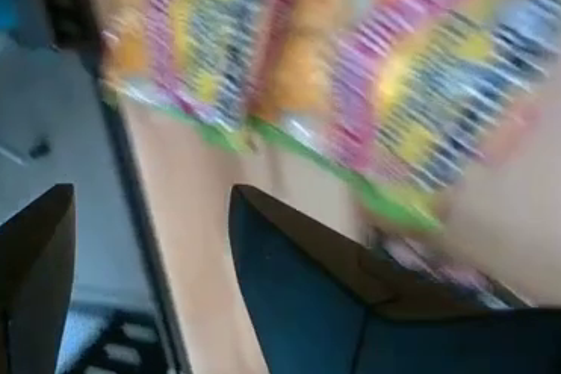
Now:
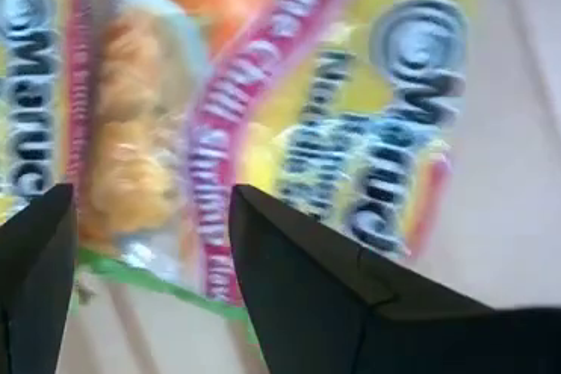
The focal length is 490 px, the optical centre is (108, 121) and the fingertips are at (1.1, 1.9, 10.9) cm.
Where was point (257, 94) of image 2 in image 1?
[399, 35]
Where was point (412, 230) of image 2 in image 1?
[497, 148]
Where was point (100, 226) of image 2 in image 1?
[271, 104]
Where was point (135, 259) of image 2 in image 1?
[290, 130]
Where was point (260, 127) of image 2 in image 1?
[395, 58]
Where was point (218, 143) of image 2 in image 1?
[364, 64]
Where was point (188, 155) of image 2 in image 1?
[342, 69]
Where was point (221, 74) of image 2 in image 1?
[375, 17]
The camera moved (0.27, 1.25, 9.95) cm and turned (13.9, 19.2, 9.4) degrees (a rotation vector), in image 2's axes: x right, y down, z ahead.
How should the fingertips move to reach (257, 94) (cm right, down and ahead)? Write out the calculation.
Same point in image 1: (399, 35)
Lens distortion: small
Without the rotation = (399, 35) rotated by (-13.9, -19.2, -9.4) degrees = (199, 131)
Parallax in x = 199 - 257 = -58 px
Pixels from centre = 199 - 108 = 91 px
Depth = (focal length * move right - pixels from centre * move ahead) / parallax = (490 * 0.27 - 91 * 9.95) / (-58) = (132.3 - 905.45) / (-58) = -773.15 / (-58) = 13.3 cm
Right of the camera = (x - centre x) * depth / focal length = (257 - 108) * 13.3 / 490 = 4.0 cm
Down from the camera = (y - centre y) * depth / focal length = (94 - 121) * 13.3 / 490 = -0.7 cm
From the fingertips = (right, down, depth) - fingertips = (4.0, -0.7, 13.3) - (1.1, 1.9, 10.9) = (2.9, -2.6, 2.4) cm
Is that point where the fingertips would close? no
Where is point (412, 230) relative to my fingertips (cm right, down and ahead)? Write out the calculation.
Same point in image 1: (497, 148)
Lens distortion: small
Without the rotation = (497, 148) rotated by (-13.9, -19.2, -9.4) degrees = (294, 213)
Parallax in x = 294 - 412 = -118 px
Pixels from centre = 294 - 108 = 186 px
Depth = (focal length * move right - pixels from centre * move ahead) / parallax = (490 * 0.27 - 186 * 9.95) / (-118) = (132.3 - 1850.7) / (-118) = -1718.4 / (-118) = 14.6 cm
Right of the camera: about 9.2 cm
Down from the camera: about 3.3 cm
From the fingertips = (right, down, depth) - fingertips = (9.2, 3.3, 14.6) - (1.1, 1.9, 10.9) = (8.1, 1.4, 3.7) cm
Is that point where the fingertips would close? no
